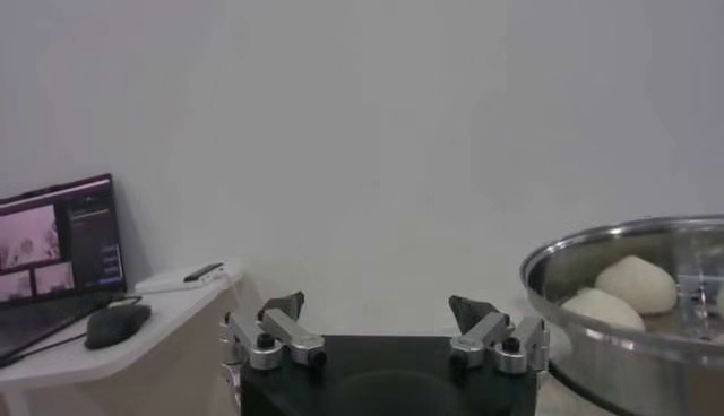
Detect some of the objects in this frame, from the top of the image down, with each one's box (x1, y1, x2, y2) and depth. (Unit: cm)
1. black laptop: [0, 174, 126, 361]; 81.0 cm
2. stainless steel steamer pot: [520, 215, 724, 416]; 23.7 cm
3. white steamed bun: [595, 255, 676, 314]; 39.0 cm
4. white steamed bun: [562, 288, 645, 331]; 34.6 cm
5. black computer mouse: [85, 305, 150, 349]; 51.0 cm

